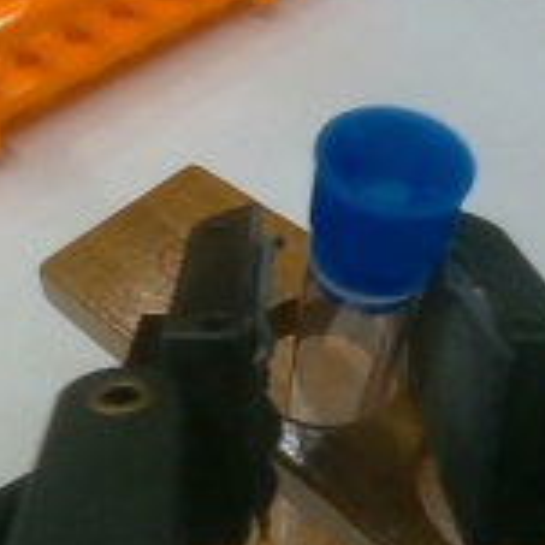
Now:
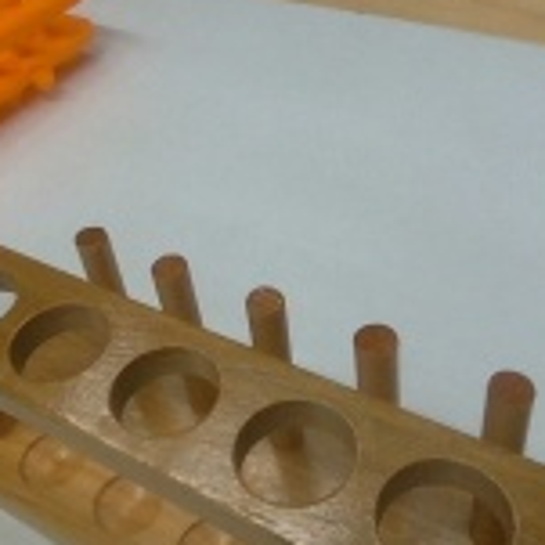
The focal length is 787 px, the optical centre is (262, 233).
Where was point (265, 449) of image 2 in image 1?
out of view
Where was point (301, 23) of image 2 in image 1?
out of view
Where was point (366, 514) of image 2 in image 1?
out of view
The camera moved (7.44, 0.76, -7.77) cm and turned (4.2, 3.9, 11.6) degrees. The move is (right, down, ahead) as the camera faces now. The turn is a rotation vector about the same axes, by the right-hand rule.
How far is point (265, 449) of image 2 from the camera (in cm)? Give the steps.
Match in image 1: out of view, so can't triangulate
Depth by eye: about 15.8 cm
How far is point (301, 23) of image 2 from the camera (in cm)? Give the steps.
Match in image 1: out of view, so can't triangulate
Depth by eye: about 44.8 cm
